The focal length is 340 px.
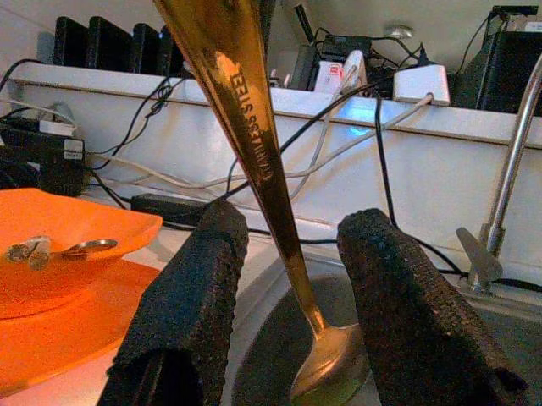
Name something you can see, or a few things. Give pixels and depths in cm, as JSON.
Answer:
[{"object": "gold spoon", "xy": [254, 145], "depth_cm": 6.7}]

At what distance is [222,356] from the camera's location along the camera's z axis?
2.65 inches

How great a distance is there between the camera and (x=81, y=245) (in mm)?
192

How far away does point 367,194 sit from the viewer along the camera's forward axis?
1.696 feet

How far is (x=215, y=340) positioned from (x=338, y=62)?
0.580 metres

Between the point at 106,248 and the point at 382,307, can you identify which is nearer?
the point at 382,307

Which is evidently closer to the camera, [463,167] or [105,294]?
[105,294]

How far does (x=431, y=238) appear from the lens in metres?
0.498

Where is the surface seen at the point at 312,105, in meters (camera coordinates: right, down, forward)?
(0.064, -0.141, 0.517)

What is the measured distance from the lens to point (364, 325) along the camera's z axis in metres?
0.085

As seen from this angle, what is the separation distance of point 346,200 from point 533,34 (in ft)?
1.246

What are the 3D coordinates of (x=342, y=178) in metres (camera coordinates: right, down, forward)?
(0.112, -0.030, 0.524)

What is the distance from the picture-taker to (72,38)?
2.329ft

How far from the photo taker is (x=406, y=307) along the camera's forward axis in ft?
0.217

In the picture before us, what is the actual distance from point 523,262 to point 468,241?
0.474ft

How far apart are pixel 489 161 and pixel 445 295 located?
49.2 centimetres

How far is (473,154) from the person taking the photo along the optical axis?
18.60 inches

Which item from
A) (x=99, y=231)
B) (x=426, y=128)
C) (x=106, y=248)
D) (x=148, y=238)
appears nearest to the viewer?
(x=106, y=248)
